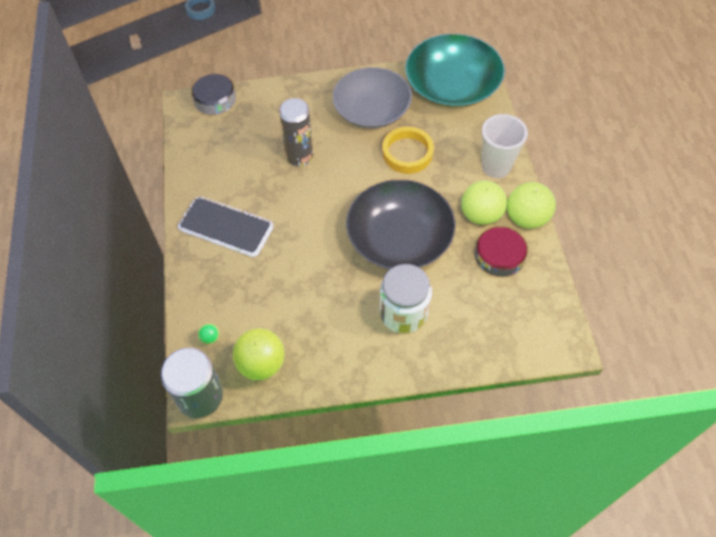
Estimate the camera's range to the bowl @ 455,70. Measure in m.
1.49
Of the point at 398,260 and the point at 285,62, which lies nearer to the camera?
point at 398,260
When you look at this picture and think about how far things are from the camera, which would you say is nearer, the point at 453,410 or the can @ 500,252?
can @ 500,252
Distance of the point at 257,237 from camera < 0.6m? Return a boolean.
false
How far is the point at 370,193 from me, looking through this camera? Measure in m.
1.30
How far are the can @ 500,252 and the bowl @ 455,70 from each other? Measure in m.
0.45
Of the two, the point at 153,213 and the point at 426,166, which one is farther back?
point at 153,213
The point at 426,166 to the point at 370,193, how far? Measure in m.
0.14
